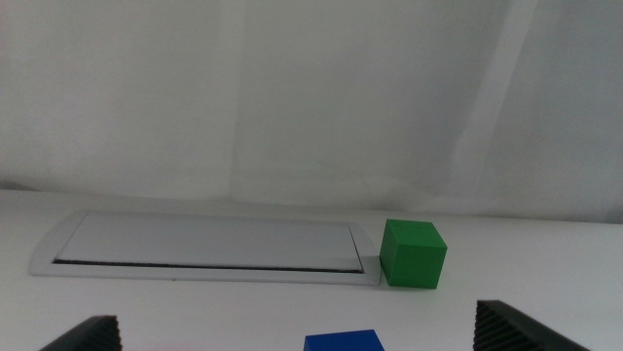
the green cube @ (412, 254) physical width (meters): 0.064
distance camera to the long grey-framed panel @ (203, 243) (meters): 0.464
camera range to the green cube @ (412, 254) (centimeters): 42.5
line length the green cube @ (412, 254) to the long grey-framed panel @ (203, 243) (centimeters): 21.4
